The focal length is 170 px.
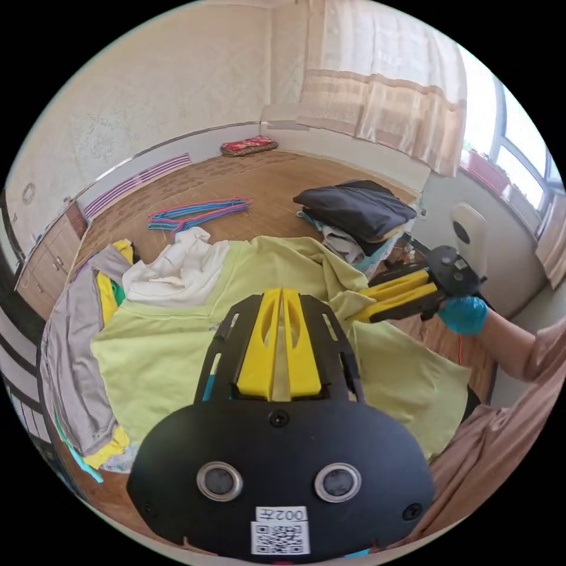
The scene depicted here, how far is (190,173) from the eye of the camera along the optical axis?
1336 mm

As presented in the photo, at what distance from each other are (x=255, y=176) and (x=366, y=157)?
1.120 meters

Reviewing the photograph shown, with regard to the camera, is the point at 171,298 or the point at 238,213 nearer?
the point at 171,298

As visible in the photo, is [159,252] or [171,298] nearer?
[171,298]

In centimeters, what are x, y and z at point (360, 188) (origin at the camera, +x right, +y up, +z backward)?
(31.1, 41.3, -58.2)

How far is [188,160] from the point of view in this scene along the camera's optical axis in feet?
5.071

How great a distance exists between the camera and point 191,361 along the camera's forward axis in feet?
0.975

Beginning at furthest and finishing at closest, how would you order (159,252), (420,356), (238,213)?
1. (238,213)
2. (159,252)
3. (420,356)

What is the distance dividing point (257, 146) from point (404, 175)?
5.704 feet

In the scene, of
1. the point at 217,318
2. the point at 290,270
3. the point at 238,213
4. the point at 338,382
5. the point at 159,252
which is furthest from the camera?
the point at 238,213

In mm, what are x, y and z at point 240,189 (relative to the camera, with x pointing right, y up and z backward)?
(-277, 604, -894)

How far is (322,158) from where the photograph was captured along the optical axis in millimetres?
1410

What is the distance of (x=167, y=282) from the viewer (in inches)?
15.28

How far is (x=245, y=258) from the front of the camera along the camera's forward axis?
0.478 meters

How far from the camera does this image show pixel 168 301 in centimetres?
37.5

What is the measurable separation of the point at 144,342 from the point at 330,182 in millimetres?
1241

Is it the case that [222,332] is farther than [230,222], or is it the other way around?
[230,222]

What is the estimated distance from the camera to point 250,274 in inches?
17.73

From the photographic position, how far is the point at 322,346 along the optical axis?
7.8 centimetres

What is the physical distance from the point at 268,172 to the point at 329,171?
1.622 ft

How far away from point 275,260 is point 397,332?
36.5 cm

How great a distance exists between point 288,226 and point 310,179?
0.647 metres

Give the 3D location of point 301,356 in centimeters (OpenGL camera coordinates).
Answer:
(0.7, -3.2, -7.3)
